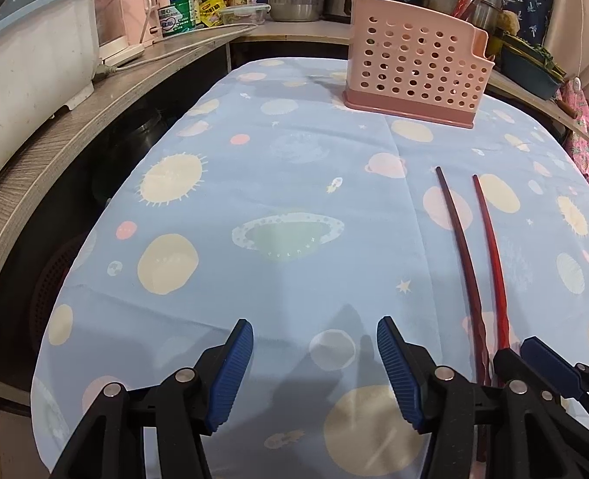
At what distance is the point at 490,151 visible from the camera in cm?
25.2

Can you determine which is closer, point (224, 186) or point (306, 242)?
point (306, 242)

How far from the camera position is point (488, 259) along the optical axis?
0.530ft

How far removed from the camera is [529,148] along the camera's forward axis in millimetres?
273

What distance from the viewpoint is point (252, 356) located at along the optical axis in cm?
13.2

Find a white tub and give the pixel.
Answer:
[23,58]

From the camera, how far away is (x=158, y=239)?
179 millimetres

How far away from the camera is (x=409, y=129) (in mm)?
265

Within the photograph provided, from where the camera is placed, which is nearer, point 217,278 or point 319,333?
point 319,333

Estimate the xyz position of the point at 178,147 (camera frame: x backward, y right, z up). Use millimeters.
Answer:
(-250, -123, 97)

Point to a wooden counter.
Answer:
[74,118]

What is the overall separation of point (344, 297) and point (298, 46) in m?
0.598

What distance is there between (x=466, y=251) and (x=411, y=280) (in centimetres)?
5.5

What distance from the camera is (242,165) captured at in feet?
0.738

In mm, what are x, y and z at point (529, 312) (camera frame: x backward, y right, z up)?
(-133, 173, -52)

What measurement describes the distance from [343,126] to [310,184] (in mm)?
103

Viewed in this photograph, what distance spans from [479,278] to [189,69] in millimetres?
589

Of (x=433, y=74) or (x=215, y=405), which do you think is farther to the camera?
(x=433, y=74)

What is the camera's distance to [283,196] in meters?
0.201
